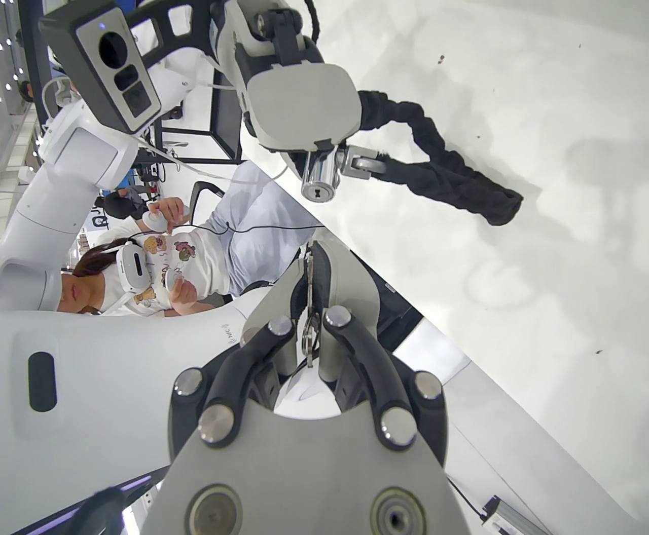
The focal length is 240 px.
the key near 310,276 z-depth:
0.110 meters
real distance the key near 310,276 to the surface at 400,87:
0.336 meters
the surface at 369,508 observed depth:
0.045 meters
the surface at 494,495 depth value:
0.901 meters
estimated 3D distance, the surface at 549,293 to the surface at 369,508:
0.311 meters
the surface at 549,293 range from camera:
0.242 meters
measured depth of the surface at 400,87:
0.316 meters
